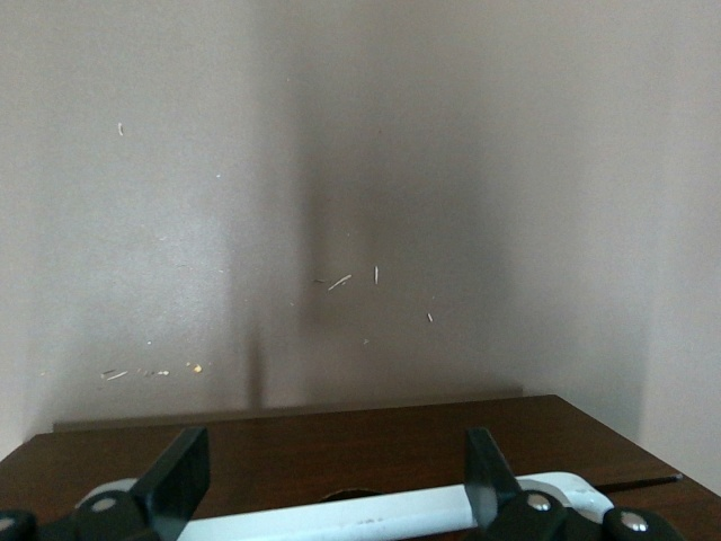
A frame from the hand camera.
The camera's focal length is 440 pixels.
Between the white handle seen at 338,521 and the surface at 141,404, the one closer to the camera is the white handle seen at 338,521.
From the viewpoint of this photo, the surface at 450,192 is 282 mm away.
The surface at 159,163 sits 244 mm from the camera.
